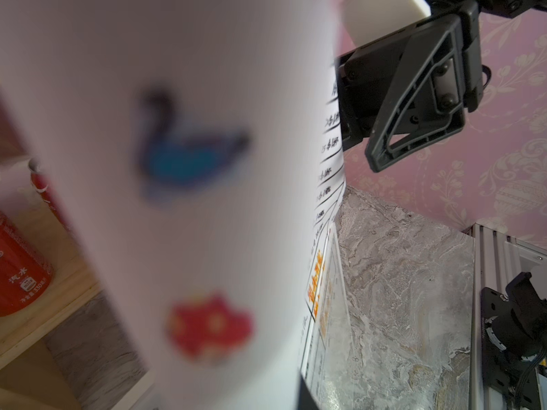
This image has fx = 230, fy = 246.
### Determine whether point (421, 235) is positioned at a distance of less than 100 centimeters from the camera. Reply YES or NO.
YES

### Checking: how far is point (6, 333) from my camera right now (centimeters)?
21 centimeters

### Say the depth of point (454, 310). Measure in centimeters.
51 centimeters

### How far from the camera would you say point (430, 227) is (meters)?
0.68 meters

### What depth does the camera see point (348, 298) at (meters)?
0.51 meters

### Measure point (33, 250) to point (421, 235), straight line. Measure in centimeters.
78 centimeters

